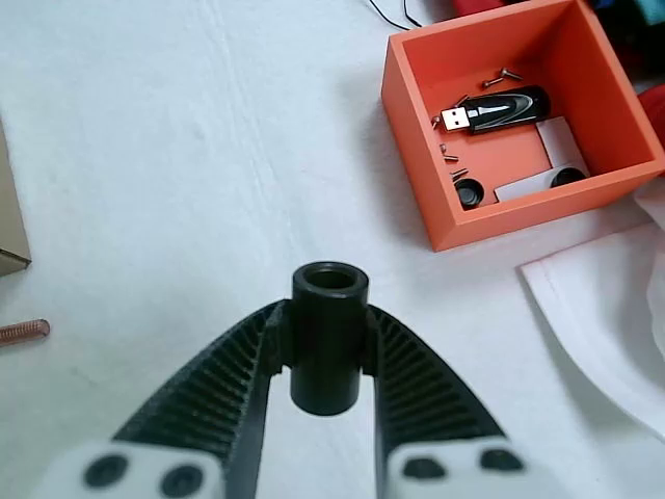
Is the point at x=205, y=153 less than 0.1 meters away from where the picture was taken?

No

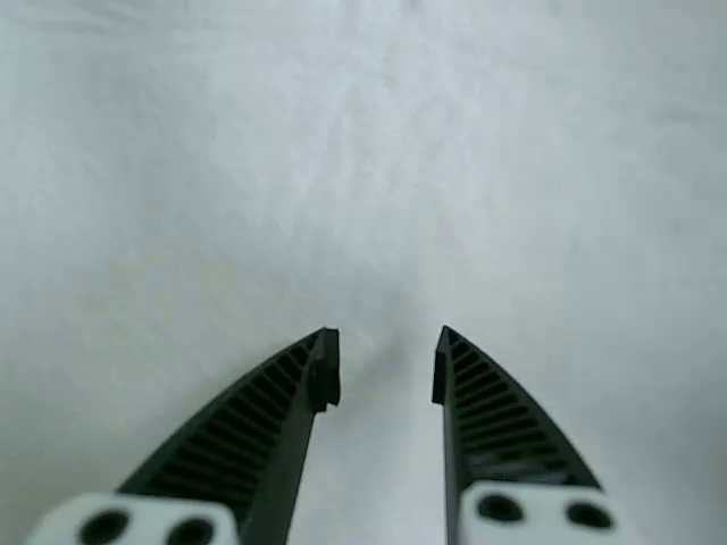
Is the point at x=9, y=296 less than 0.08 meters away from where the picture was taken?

No

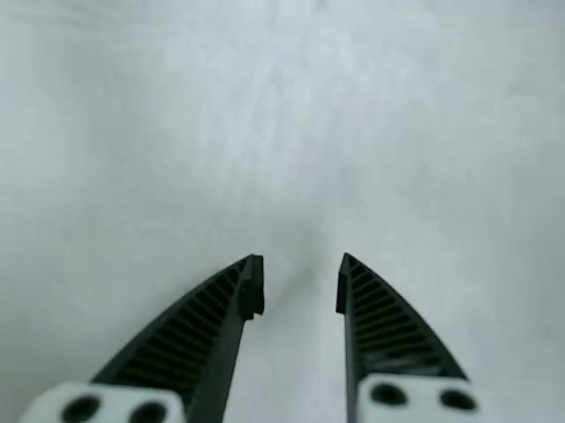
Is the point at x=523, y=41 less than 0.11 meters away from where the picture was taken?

No

